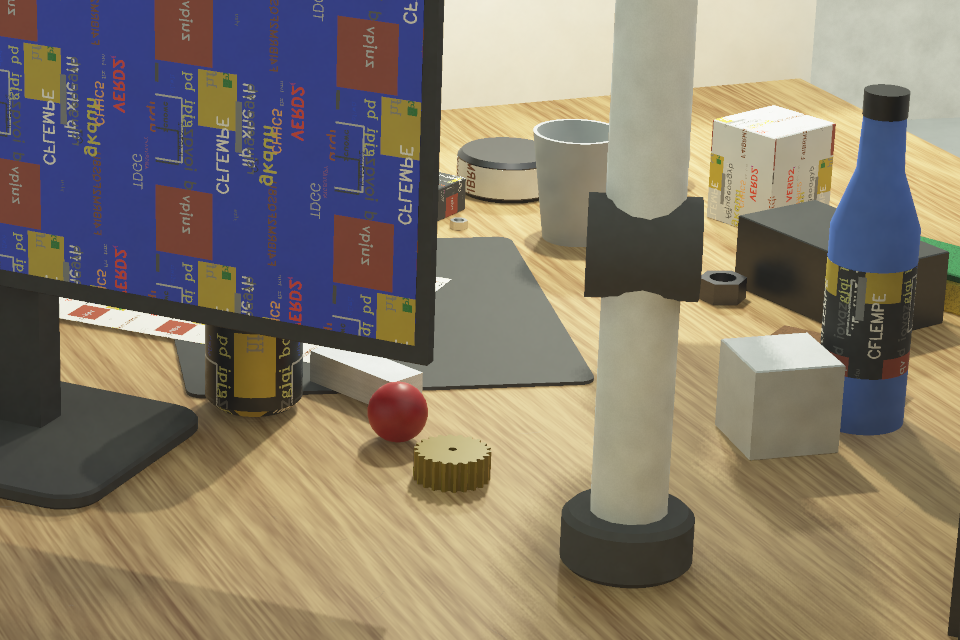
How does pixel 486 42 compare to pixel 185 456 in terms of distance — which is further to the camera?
pixel 486 42

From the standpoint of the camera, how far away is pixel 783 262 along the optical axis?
2.114 m

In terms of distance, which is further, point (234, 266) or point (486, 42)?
point (486, 42)

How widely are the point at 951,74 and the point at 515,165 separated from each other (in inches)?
146.55

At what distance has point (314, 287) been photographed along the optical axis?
5.571 feet

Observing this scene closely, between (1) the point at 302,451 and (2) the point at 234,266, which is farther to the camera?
(1) the point at 302,451

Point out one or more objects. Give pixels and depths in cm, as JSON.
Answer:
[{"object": "can", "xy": [499, 170], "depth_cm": 232.8}, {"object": "gear", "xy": [452, 463], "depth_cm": 176.9}]

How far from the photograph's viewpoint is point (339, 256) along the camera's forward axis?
168.4cm

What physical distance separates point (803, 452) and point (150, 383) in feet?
1.471

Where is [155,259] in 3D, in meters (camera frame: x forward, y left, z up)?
(1.738, 0.200, 0.037)

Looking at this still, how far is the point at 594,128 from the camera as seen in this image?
7.425 ft

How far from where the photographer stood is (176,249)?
1729mm

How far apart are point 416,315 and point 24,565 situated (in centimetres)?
27.3

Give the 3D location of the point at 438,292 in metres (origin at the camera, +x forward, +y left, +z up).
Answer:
(2.120, 0.031, 0.021)

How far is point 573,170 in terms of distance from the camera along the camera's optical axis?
2.211 m

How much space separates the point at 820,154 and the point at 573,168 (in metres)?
0.222

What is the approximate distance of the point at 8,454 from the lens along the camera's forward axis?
1.782 m

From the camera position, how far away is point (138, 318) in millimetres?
2044
